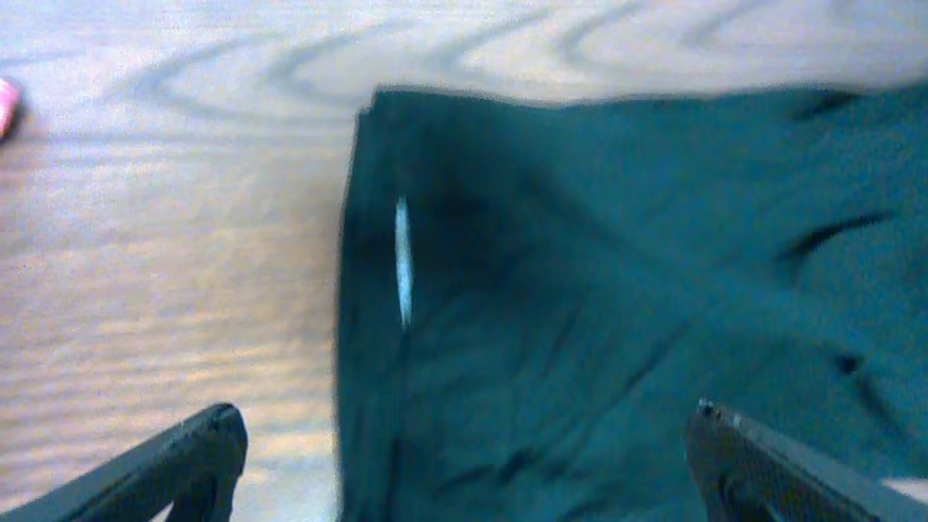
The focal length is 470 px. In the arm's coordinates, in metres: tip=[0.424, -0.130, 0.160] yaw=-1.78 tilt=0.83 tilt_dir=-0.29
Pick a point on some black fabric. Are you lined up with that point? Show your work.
Black fabric: at (672, 244)
Going straight down, the gripper lands at: (436, 436)
Offset right in the image ~ 0.146 m
Offset up in the image ~ 0.118 m
Image right, in the arm's axes = (cos(yaw), sin(yaw)) = (cos(-1.78), sin(-1.78)) = (-0.208, -0.978)
Image up, in the arm's axes = (-sin(yaw), cos(yaw)) = (0.978, -0.208)
Move = offset right * image right + offset up * image up = 0.146 * (-0.208, -0.978) + 0.118 * (0.978, -0.208) = (0.085, -0.167) m
New position = tip + move = (0.424, -0.130) + (0.085, -0.167) = (0.509, -0.297) m
Length of the move = sqrt(0.085**2 + (-0.167)**2) = 0.187 m
Lined up (within 0.02 m)? 0.187 >= 0.02, so no
